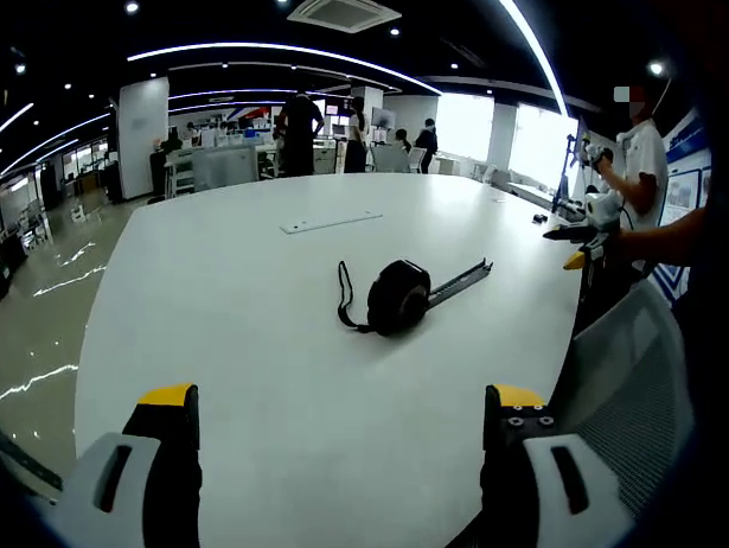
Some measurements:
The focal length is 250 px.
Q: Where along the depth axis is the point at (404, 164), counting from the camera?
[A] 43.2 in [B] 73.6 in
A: B
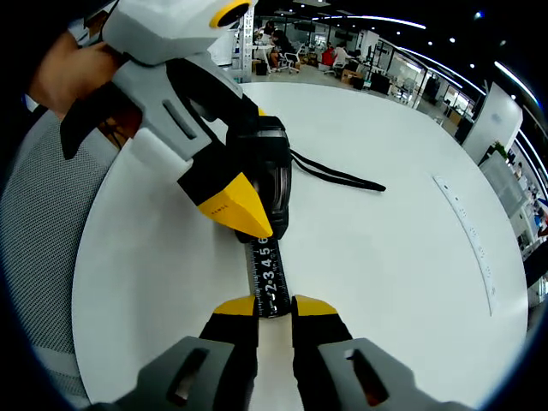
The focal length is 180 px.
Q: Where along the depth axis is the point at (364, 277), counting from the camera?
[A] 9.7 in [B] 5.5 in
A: B
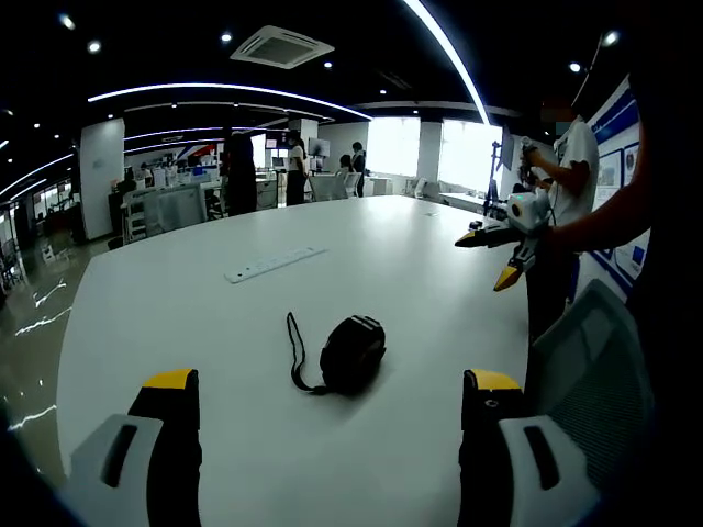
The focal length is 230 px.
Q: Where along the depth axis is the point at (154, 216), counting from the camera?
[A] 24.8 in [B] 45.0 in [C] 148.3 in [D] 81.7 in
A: B
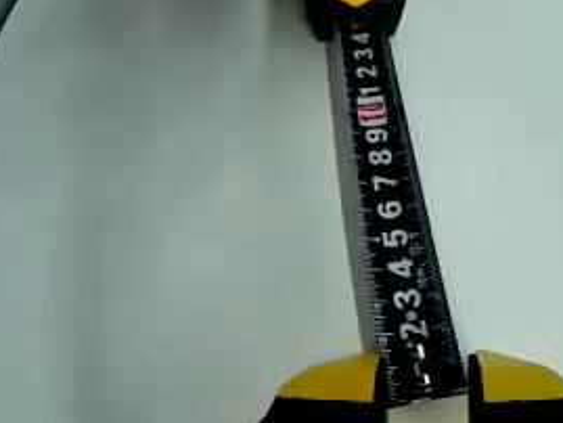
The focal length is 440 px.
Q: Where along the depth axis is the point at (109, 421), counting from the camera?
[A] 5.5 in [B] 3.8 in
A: A
